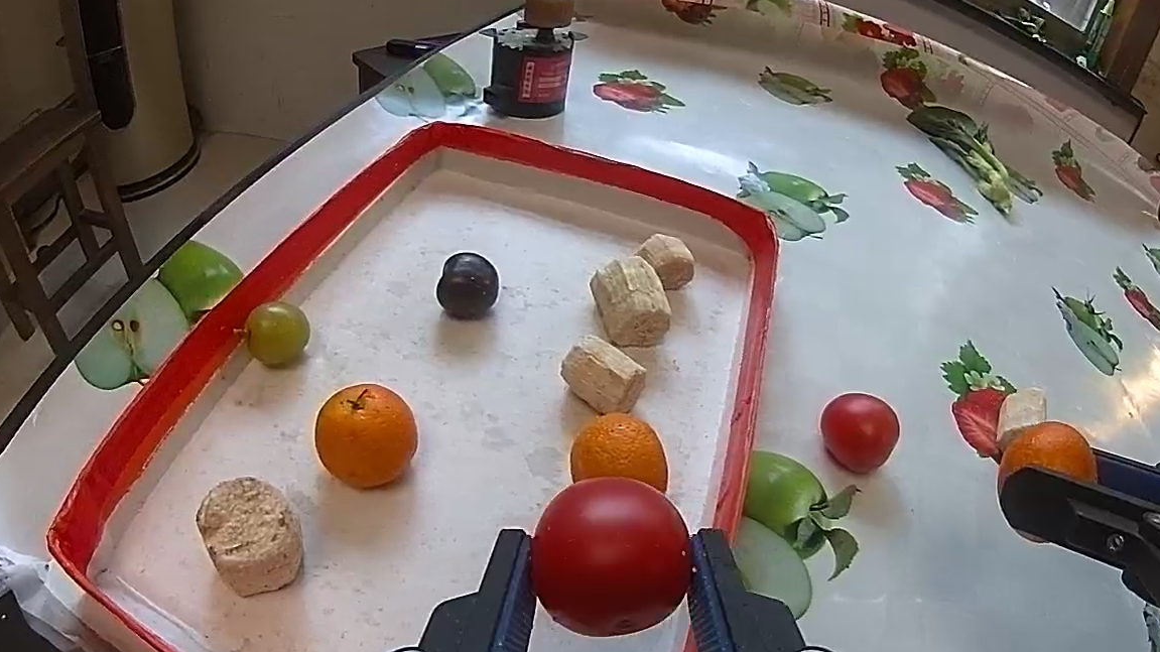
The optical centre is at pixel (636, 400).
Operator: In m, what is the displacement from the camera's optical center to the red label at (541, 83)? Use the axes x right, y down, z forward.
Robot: (-0.047, -0.213, 0.398)
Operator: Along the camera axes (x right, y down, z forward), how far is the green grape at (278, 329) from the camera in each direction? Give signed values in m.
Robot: (-0.130, -0.023, 0.221)
